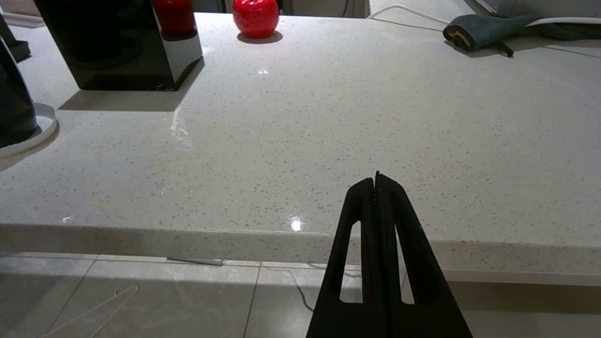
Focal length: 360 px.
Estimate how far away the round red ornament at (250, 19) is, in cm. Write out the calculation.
Real span ≈ 7.3 cm
Edge pixels: (234, 19), (278, 19)
Span in pixels = 278 − 234 = 44 px
Distance from the camera = focal length × real span ÷ span in pixels = 360 × 7.3 ÷ 44 = 59.7 cm
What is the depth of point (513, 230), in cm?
31.8
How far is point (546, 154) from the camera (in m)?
0.402
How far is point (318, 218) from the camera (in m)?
0.311
